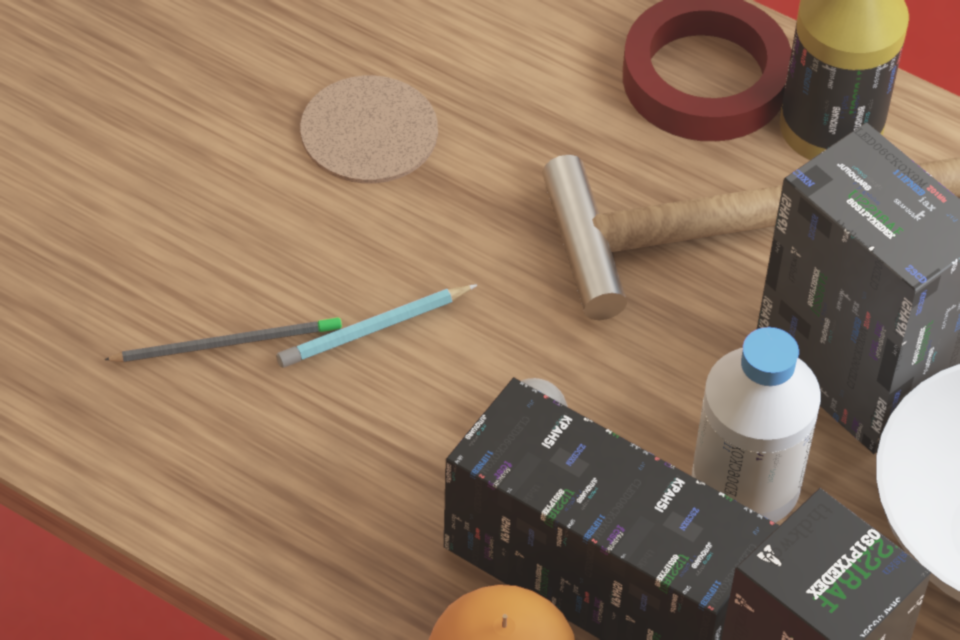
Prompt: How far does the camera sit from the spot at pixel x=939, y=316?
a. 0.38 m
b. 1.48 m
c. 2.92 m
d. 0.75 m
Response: b. 1.48 m

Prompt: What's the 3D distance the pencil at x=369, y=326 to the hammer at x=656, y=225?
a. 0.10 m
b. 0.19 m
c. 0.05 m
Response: b. 0.19 m

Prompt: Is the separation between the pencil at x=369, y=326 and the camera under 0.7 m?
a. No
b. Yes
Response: a. No

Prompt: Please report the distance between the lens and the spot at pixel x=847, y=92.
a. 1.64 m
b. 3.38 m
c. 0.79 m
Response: a. 1.64 m

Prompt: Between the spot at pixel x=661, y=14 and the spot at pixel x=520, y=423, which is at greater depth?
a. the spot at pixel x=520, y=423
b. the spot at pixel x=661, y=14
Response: b. the spot at pixel x=661, y=14

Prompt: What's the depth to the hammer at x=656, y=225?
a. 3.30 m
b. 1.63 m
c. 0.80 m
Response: b. 1.63 m

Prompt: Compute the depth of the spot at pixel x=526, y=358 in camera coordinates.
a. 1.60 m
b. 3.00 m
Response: a. 1.60 m

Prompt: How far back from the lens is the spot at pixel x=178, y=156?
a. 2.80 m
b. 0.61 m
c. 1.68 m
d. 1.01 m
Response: c. 1.68 m

